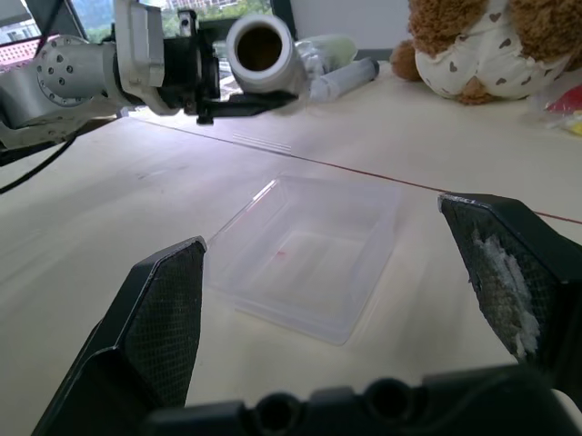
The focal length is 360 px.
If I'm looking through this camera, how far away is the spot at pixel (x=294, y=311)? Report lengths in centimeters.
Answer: 20.7 centimeters
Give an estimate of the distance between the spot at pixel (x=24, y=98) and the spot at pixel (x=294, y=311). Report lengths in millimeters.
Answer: 261 millimeters
